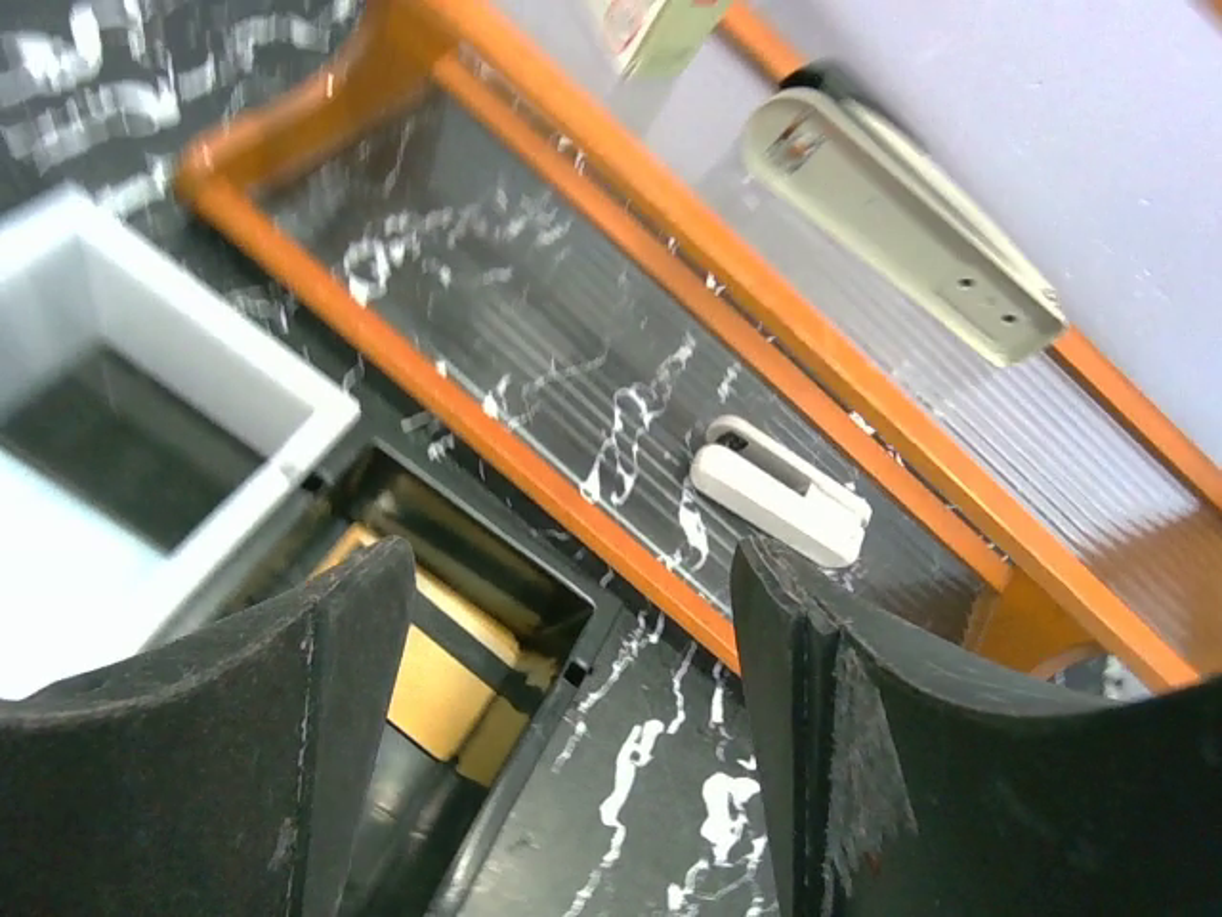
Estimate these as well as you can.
Measured from the camera, the orange wooden rack is 16.9 inches away.
The longest side of the stapler is approximately 6.1 inches.
Going straight from the orange wooden rack at (1032, 621) to the stapler at (898, 220) covers 10.2 inches.
The width of the stapler is 1.9 inches.
